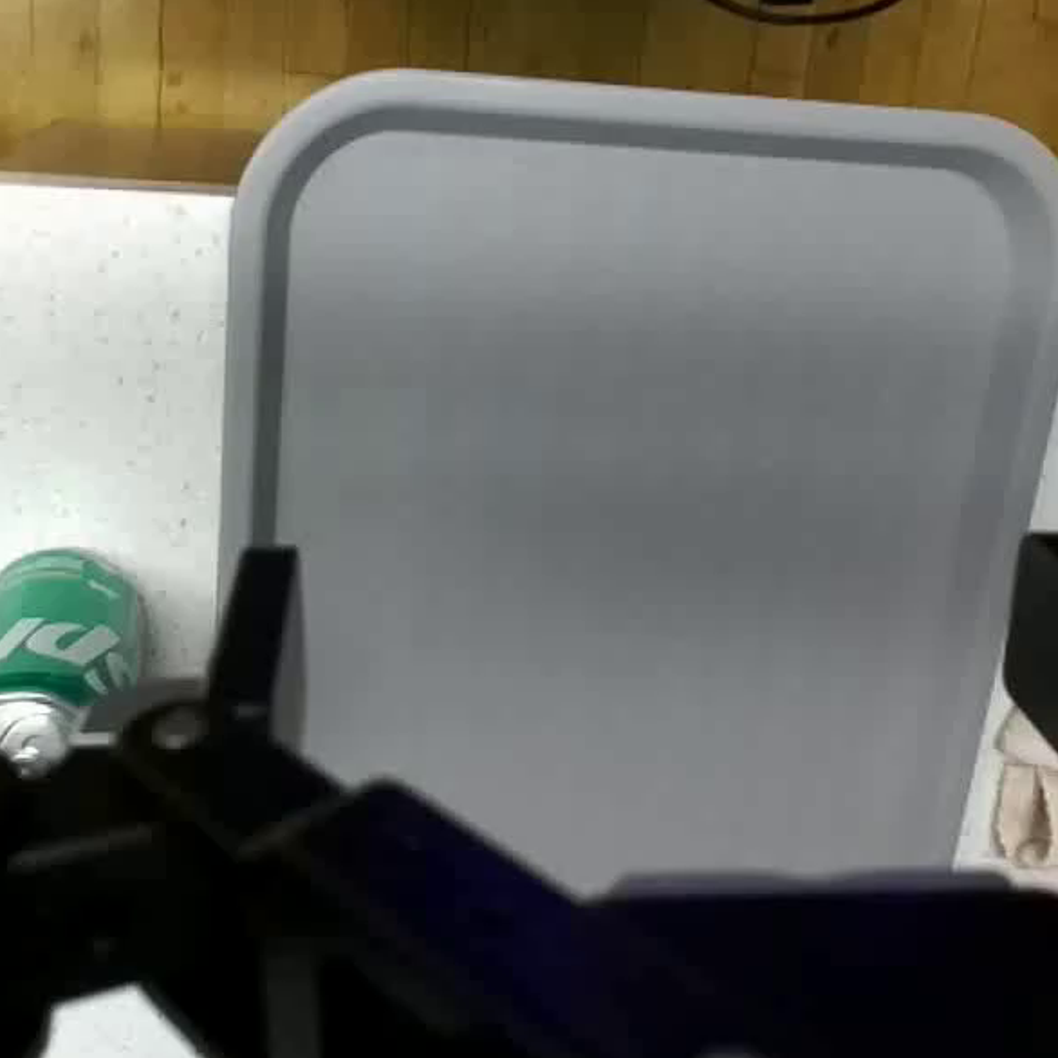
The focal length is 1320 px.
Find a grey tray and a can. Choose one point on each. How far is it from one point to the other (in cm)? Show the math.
Grey tray: at (650, 327), depth ≈ 47.4 cm
Can: at (56, 647), depth ≈ 39.4 cm
Gap in the image plane ≈ 21.8 cm
Depth gap = 47.4 - 39.4 = 8.0 cm
Distance = sqrt(gap in the image plane^2 + depth gap^2) = sqrt(21.8^2 + 8.0^2) = 23.2 cm
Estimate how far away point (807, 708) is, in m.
0.529
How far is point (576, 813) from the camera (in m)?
0.528
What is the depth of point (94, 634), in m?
0.411
